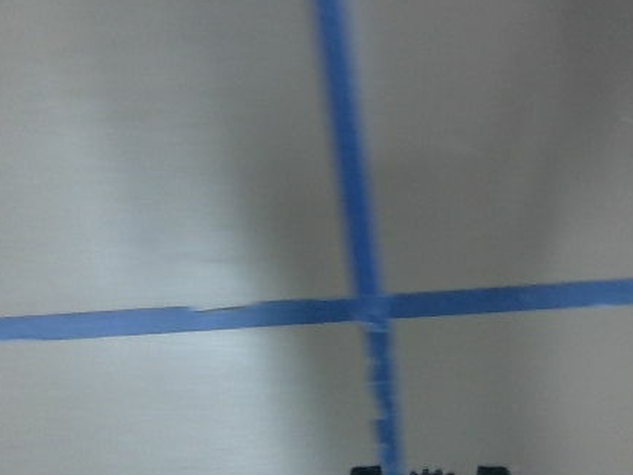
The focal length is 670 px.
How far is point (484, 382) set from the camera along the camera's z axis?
246 mm

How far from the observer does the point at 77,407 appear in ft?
0.862

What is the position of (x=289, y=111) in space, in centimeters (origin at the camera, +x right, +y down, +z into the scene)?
(-0.8, -4.0, 21.9)

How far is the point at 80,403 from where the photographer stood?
0.860 feet

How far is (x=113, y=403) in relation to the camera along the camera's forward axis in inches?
10.28

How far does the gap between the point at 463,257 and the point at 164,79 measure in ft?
0.374

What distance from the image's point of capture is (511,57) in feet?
0.681

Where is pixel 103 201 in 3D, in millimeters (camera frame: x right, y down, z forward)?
(-71, -12, 234)

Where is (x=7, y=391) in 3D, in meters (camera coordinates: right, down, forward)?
(-0.116, 0.058, 0.263)

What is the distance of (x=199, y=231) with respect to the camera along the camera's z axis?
0.235m

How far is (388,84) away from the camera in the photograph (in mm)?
214

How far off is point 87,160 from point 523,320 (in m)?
0.159

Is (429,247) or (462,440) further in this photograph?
(462,440)

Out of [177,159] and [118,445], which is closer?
[177,159]

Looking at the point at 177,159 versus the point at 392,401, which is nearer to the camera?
the point at 177,159

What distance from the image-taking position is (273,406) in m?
0.256

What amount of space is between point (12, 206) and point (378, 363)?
0.138m

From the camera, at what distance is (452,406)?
9.87 inches

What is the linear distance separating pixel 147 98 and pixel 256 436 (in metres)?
0.131

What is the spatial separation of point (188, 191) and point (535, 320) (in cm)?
13.0
